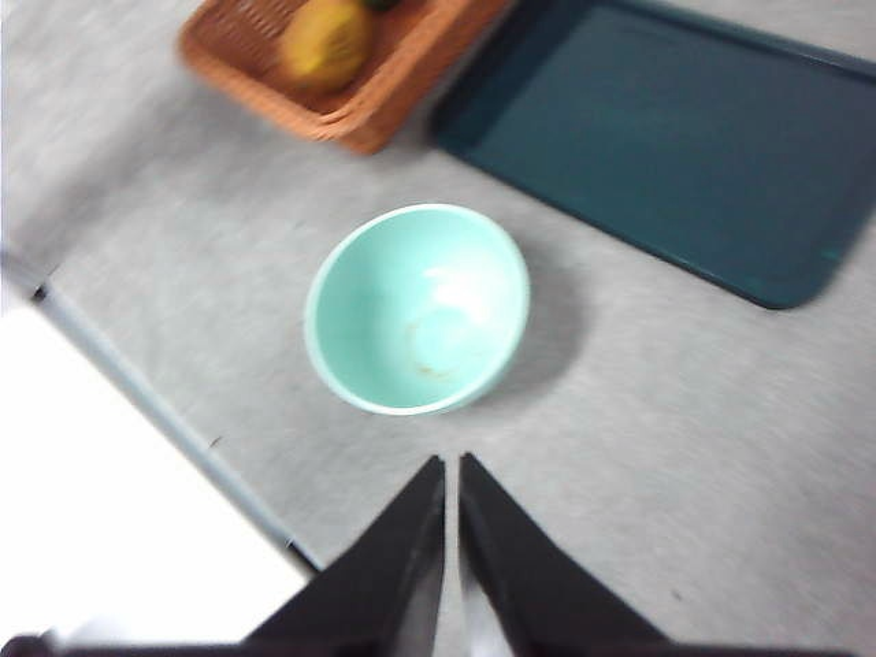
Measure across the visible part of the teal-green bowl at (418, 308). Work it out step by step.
Actual span ≈ 12.2 cm
Edges: (305, 310), (527, 310)
Span in the image = 527 - 305 = 222 px
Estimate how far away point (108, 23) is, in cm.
59.3
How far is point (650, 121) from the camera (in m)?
0.384
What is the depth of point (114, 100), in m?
0.545
